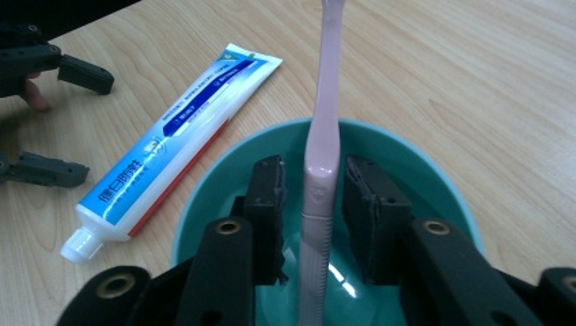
In image coordinates where x increases rightward, what sign, positive or negative, does the horizontal displacement from the pink toothbrush @ (322, 143) to the tube @ (117, 207) have?
Answer:
Negative
If the teal cup @ (363, 303) and the tube @ (117, 207) traded places, would the teal cup @ (363, 303) end up to the left or right of the tube @ (117, 207)?
Answer:
Left
With a dark bar growing down from the image's top, would the teal cup @ (363, 303) stay uncovered longer than the tube @ (117, 207)?
Answer:
Yes
If a horizontal line swept down the image from its top edge, which would it touch first, the tube @ (117, 207) or the teal cup @ (363, 303)?
Answer:
The tube
Is it true that the teal cup @ (363, 303) is closer to the camera than the pink toothbrush @ (322, 143)?
Answer:
No
